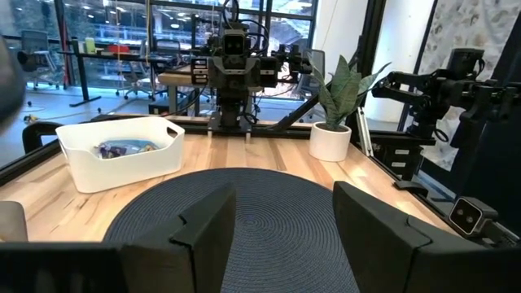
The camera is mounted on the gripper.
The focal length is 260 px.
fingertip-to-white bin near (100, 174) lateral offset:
27 cm left
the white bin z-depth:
43 cm
